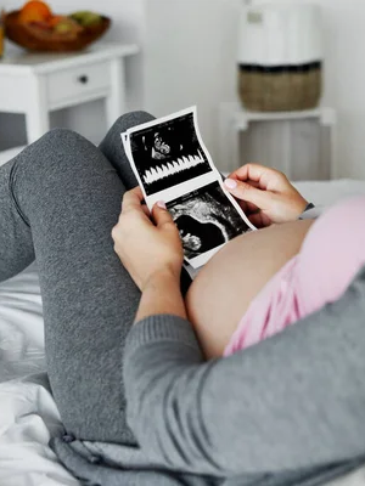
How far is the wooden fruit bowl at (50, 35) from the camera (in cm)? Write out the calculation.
Opposite edges: (3, 24), (108, 29)
Physical size ≈ 30.6 cm
Size in the image = √((108 − 3)² + (29 − 24)²) = 105 px
Focal length ≈ 850 px
Distance from the camera = focal length × physical size ÷ size in the image = 850 × 30.6 ÷ 105 = 247.7 cm
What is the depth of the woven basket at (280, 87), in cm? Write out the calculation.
Opposite edges: (237, 89), (321, 86)
Physical size ≈ 28.3 cm
Size in the image = √((321 − 237)² + (89 − 86)²) = 84 px
Distance from the camera = focal length × physical size ÷ size in the image = 850 × 28.3 ÷ 84 = 286.4 cm
